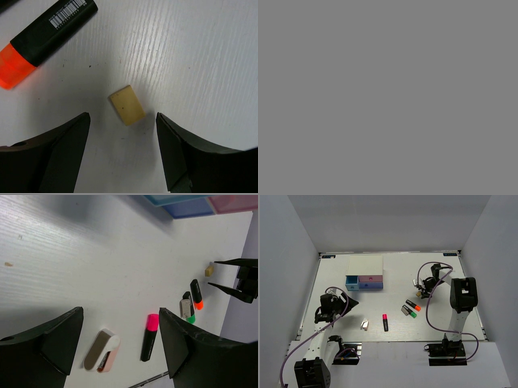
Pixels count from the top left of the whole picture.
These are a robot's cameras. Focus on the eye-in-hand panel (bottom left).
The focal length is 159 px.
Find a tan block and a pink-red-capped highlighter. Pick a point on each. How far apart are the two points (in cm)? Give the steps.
Tan block: at (209, 271), depth ≈ 47.3 cm
Pink-red-capped highlighter: at (149, 336), depth ≈ 32.9 cm
Difference across the image ≈ 25.6 cm
Depth difference = 47.3 - 32.9 = 14.4 cm
Distance = √(difference across the image² + depth difference²) = √(25.6² + 14.4²) = 29.4 cm
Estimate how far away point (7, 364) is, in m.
0.057
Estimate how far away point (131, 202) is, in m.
0.239
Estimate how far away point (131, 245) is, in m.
0.257
